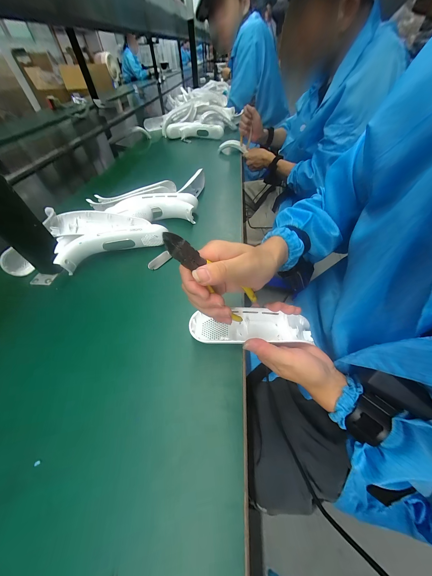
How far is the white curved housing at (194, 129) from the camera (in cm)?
89.2
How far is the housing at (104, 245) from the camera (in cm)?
37.1
